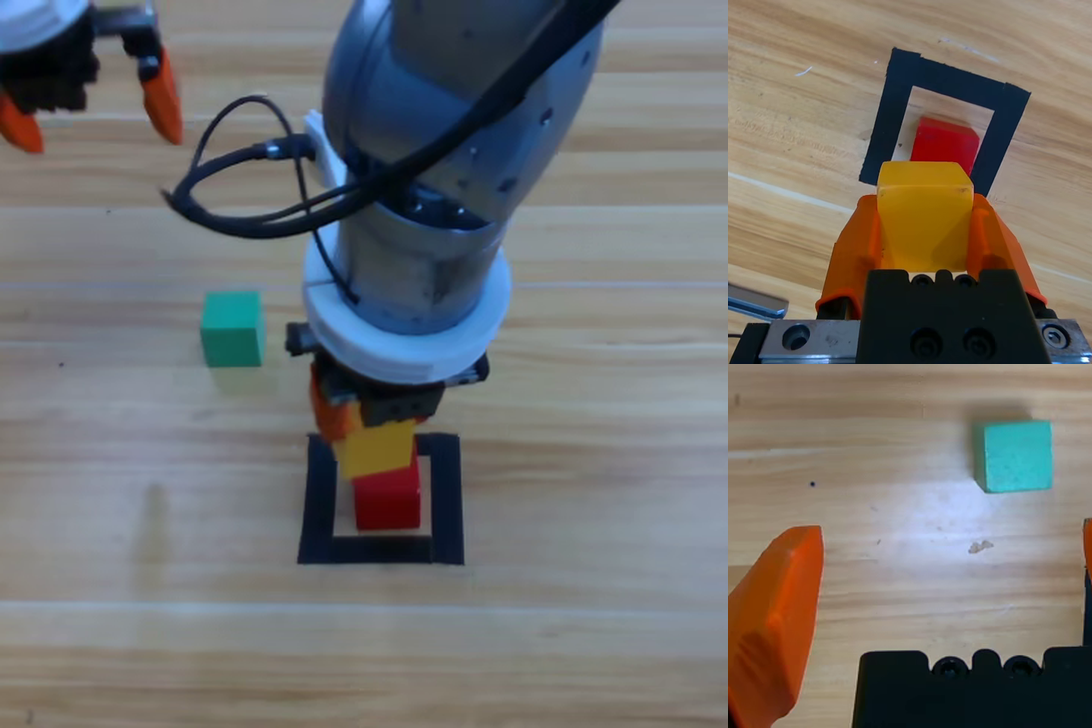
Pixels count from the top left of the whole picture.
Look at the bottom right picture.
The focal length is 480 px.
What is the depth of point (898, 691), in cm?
7.1
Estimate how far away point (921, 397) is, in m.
0.308
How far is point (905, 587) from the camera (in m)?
0.339
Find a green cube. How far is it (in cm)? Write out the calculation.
Position in the image: (1013, 455)
Edge pixels: (1010, 421), (1012, 492)
Size in the image = √((1012 - 1010)² + (492 - 421)²) = 71 px
True size ≈ 4.1 cm
Distance from the camera = focal length × true size / size in the image = 480 × 4.1 / 71 = 27.7 cm
